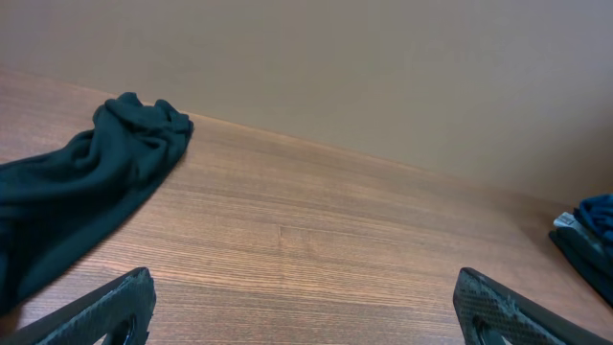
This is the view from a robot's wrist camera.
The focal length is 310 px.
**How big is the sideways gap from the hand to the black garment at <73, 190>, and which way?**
My estimate is 208 mm to the left.

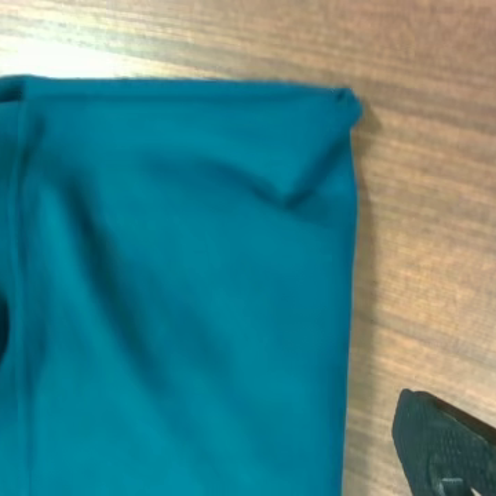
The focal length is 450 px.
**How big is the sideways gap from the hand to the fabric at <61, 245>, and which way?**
My estimate is 70 mm to the left.

